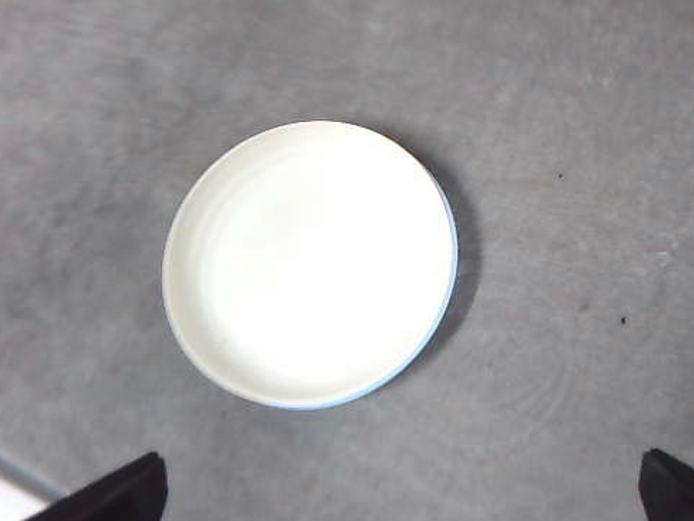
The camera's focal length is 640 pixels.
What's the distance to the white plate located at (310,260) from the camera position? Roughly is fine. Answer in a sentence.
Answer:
The white plate located at (310,260) sits about 0.46 meters away.
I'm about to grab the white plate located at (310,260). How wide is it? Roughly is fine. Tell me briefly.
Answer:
Close to 0.20 meters.
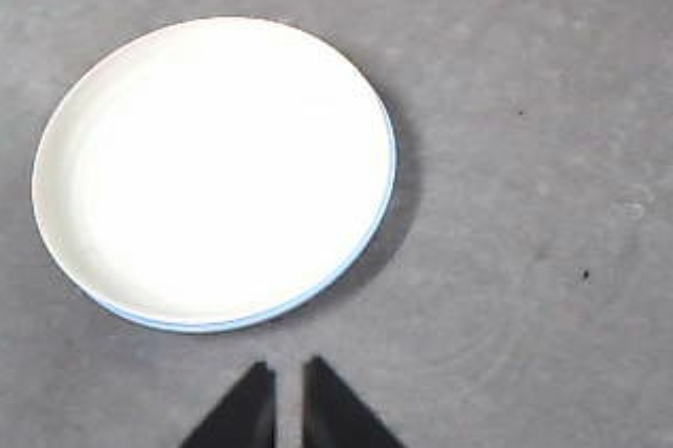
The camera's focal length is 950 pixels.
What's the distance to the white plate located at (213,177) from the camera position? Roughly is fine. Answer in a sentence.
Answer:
The white plate located at (213,177) sits about 0.55 meters away.
